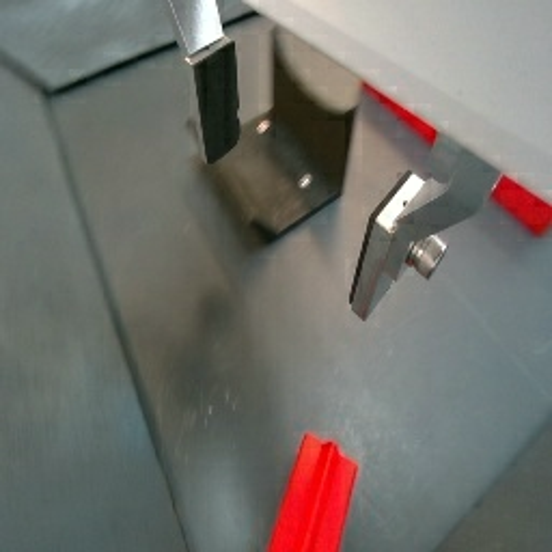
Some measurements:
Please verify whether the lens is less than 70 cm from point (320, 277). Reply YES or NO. YES
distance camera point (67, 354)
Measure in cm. It's roughly 22.0 cm from the lens.
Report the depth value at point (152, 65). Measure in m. Maybe 0.435 m.
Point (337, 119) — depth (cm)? The camera is 28.7 cm from point (337, 119).
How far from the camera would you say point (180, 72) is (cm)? Close to 42.7 cm.
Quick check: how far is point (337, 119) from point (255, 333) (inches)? Looks like 6.0 in.
